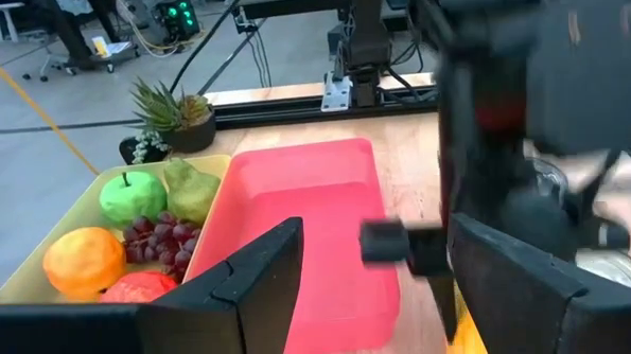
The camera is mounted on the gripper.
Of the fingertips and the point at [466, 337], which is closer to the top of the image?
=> The fingertips are nearer the top of the image than the point at [466, 337].
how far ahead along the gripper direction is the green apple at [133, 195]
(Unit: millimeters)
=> About 285 mm.
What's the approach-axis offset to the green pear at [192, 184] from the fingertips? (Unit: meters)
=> Roughly 0.291 m ahead of the tips.
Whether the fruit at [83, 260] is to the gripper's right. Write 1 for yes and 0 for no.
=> 0
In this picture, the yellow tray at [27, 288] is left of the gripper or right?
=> Pretty sure it's left.
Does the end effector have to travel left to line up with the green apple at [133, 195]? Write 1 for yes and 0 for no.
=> 1
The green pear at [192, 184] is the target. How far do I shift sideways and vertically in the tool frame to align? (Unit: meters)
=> Shift 0.195 m left and 0.109 m down.
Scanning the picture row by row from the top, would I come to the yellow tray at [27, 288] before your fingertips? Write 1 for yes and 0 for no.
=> 0.
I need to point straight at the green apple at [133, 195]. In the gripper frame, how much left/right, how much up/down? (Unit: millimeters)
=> Shift 268 mm left and 121 mm down.
